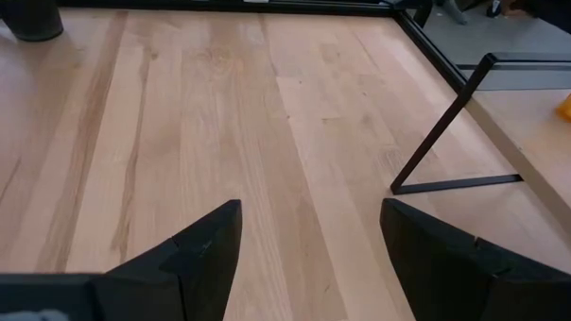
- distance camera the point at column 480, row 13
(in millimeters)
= 2968
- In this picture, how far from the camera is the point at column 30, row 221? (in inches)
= 11.0
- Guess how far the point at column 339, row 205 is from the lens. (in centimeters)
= 33.9
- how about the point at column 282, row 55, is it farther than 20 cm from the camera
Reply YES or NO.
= YES
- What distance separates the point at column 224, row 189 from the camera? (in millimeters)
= 331
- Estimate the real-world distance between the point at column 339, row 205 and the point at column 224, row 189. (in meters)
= 0.127
